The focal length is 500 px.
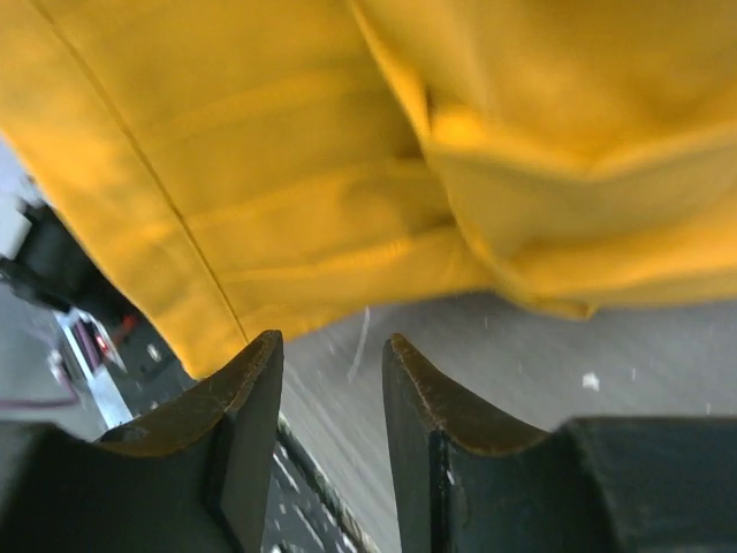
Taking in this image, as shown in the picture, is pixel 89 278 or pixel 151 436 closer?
pixel 151 436

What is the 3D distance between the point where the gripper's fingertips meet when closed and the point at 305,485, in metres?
0.279

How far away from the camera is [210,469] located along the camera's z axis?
0.067m

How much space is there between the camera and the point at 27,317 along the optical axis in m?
0.555

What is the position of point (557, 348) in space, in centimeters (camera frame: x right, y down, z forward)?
(13.6, 5.2, 36.7)

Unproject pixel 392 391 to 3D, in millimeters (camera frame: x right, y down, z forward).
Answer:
(6, 29, 127)

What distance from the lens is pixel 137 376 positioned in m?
0.465

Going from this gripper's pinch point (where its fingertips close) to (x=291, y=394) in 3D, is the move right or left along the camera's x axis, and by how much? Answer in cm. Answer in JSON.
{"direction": "left", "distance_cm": 5.4}

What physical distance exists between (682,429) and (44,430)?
45mm

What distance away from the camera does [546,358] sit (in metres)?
0.367

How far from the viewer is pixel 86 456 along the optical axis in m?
0.040

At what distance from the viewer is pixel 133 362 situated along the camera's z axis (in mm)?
473

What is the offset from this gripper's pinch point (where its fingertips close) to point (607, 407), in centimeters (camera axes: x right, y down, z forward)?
(17.2, 6.8, 19.4)

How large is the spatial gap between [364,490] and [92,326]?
34.9cm

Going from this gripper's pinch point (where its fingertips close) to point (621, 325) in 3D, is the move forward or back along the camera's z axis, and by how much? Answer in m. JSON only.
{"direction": "forward", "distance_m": 0.210}

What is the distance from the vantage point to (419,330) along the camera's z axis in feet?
1.329

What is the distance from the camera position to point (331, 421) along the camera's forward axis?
1.311ft

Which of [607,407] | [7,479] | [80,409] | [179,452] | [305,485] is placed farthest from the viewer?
[80,409]

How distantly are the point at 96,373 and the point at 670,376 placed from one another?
0.504 metres

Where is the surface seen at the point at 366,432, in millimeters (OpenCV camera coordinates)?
(-2, 121, 386)

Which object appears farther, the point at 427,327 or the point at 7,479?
the point at 427,327

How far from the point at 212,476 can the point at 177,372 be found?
42.8 cm

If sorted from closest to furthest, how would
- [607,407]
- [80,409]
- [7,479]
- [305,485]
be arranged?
[7,479] < [607,407] < [305,485] < [80,409]

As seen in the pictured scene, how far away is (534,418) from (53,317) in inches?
20.19

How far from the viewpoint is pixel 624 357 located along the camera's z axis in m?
0.351

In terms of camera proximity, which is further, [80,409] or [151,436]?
[80,409]

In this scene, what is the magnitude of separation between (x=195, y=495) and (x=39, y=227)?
426 millimetres
